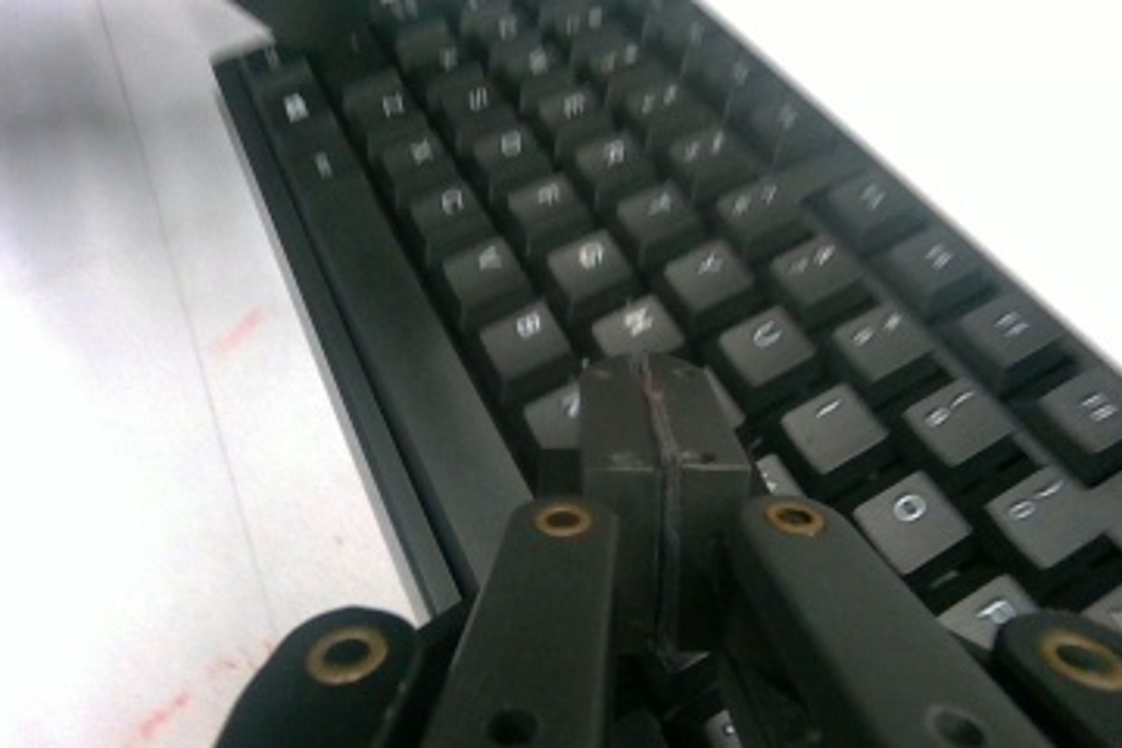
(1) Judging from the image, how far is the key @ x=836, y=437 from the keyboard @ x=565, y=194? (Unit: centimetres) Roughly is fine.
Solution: About 8 centimeters
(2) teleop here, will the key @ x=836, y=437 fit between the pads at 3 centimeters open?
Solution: Yes
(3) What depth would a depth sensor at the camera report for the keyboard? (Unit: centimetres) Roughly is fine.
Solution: About 15 centimeters
